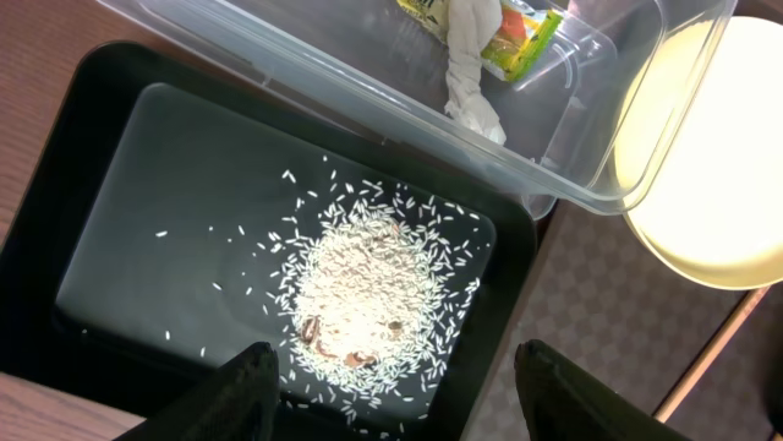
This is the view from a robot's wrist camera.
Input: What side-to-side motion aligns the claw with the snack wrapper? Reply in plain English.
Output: 0.08 meters right to line up with the snack wrapper.
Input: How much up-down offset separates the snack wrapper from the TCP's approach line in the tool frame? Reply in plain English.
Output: Target offset 0.06 meters up.
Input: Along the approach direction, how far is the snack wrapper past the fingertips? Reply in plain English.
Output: 0.21 meters forward.
